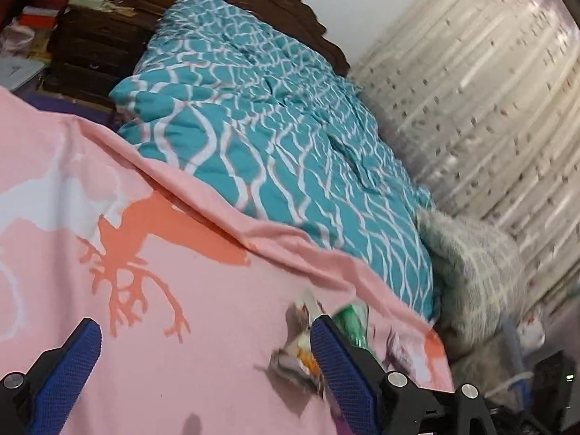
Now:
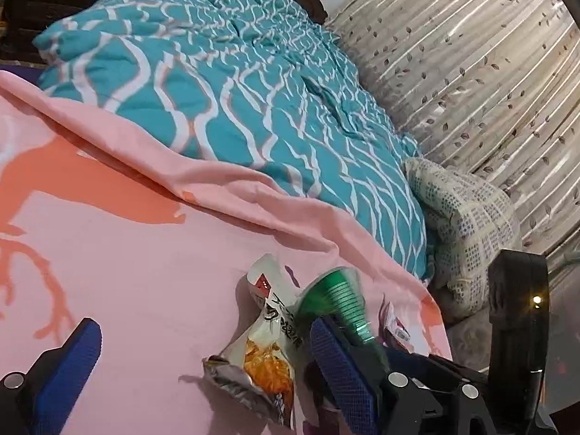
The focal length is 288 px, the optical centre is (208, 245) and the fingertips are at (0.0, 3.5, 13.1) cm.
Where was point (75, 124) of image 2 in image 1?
[170, 184]
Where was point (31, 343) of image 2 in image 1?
[161, 339]
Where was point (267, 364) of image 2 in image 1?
[309, 361]
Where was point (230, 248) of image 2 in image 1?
[280, 285]
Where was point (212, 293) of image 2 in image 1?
[270, 314]
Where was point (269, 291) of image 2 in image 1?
[308, 316]
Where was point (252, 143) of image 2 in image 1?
[292, 204]
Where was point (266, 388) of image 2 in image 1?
[311, 371]
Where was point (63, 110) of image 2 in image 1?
[161, 171]
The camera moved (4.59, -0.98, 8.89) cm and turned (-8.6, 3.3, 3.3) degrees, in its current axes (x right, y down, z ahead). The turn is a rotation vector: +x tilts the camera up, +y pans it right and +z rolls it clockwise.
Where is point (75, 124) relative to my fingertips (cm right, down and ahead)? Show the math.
Same point in image 1: (170, 184)
Lens distortion: too large to triangulate
Estimated depth ≈ 20.6 cm
Right of the camera ≈ -11.1 cm
Down from the camera ≈ -10.1 cm
Offset = (right, down, depth) − fingertips = (-11.1, -10.1, 20.6) − (0.0, 3.5, 13.1) = (-11.1, -13.6, 7.5) cm
If I closed now, would that point be between the fingertips? no
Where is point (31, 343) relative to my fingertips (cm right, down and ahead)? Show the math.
Same point in image 1: (161, 339)
Lens distortion: too large to triangulate
Estimated depth ≈ 11.9 cm
Right of the camera ≈ -8.9 cm
Down from the camera ≈ 4.9 cm
Offset = (right, down, depth) − fingertips = (-8.9, 4.9, 11.9) − (0.0, 3.5, 13.1) = (-8.9, 1.4, -1.2) cm
If I closed now, would that point be between the fingertips? no
